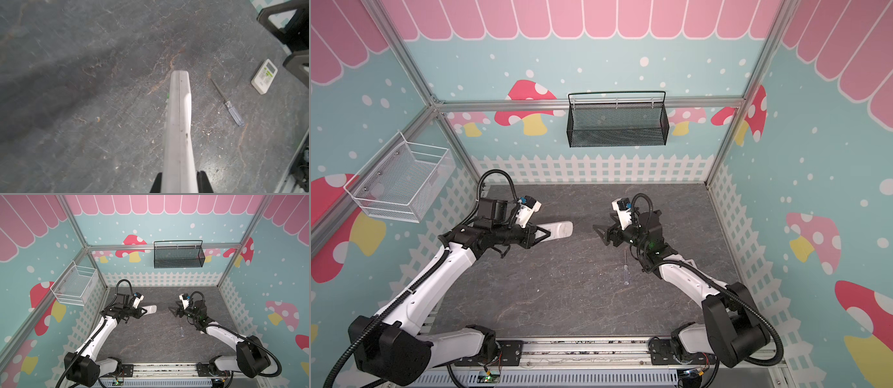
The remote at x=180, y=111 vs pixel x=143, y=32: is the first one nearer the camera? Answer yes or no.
yes

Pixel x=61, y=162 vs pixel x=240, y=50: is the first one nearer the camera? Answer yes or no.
yes

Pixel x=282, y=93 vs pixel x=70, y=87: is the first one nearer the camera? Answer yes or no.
no

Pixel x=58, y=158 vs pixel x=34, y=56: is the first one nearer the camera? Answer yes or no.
yes

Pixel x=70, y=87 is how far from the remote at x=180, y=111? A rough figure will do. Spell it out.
twenty-eight centimetres

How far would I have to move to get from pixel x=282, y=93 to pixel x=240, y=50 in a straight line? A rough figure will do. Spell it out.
twenty-one centimetres

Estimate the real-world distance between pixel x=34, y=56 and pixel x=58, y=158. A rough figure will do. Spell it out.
eighteen centimetres

